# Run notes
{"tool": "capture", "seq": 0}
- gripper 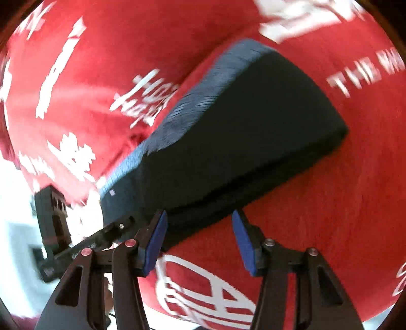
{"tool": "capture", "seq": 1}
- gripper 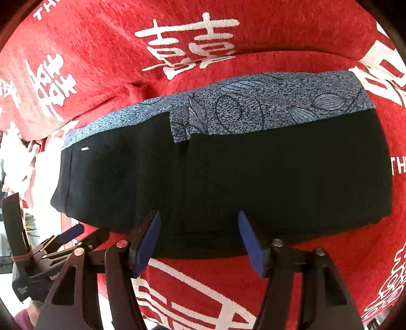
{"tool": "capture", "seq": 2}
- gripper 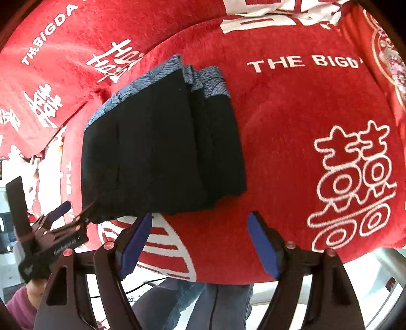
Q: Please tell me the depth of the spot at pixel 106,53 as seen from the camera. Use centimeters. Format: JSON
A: {"estimate_cm": 24}
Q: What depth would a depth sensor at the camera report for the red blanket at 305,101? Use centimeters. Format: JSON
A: {"estimate_cm": 16}
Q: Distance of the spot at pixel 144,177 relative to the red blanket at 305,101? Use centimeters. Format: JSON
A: {"estimate_cm": 23}
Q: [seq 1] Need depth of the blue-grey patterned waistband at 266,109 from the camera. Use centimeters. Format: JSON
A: {"estimate_cm": 11}
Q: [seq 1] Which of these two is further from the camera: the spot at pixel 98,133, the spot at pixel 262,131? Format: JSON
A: {"estimate": "spot at pixel 98,133"}
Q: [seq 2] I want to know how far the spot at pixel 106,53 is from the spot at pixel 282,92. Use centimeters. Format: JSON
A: {"estimate_cm": 38}
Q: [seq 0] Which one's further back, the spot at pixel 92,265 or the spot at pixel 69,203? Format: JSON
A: {"estimate": "spot at pixel 69,203"}
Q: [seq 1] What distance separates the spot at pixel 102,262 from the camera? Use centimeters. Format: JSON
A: {"estimate_cm": 6}
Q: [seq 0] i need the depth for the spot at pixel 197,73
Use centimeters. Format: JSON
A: {"estimate_cm": 23}
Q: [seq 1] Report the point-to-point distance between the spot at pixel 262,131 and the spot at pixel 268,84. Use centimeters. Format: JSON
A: {"estimate_cm": 5}
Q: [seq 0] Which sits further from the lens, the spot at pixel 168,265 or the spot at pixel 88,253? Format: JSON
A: {"estimate": "spot at pixel 168,265"}
